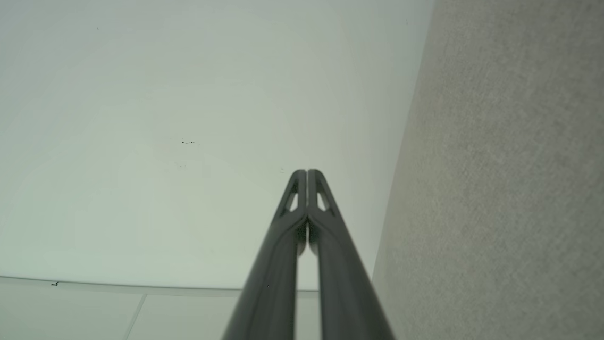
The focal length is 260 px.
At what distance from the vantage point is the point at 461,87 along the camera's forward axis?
0.704 feet

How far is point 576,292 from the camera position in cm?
12.4

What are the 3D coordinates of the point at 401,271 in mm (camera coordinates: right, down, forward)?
(138, 141, 361)

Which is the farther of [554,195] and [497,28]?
[497,28]

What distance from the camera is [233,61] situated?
1.566 ft

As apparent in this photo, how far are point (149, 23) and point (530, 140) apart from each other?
562mm

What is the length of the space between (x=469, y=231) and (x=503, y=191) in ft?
0.17

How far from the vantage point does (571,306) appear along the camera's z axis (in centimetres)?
12.7

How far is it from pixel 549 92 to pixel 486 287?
0.14 metres

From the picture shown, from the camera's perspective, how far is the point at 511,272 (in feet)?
0.54

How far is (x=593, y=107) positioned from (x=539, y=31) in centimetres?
5.7

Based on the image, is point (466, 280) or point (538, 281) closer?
point (538, 281)

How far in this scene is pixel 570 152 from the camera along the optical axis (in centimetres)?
12.6

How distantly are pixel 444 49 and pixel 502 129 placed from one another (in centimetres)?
11.4

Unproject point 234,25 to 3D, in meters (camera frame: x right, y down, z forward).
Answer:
(-0.119, -0.256, 0.450)

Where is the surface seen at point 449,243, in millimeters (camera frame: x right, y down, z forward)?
(135, 68, 236)

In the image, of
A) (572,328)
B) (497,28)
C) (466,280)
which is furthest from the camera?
(466,280)

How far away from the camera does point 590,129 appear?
4.54 inches

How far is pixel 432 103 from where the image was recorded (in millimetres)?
267

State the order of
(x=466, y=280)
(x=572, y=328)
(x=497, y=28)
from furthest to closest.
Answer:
1. (x=466, y=280)
2. (x=497, y=28)
3. (x=572, y=328)

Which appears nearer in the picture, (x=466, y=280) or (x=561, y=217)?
(x=561, y=217)

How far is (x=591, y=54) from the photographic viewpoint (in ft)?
0.37

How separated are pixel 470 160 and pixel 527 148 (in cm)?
5.3
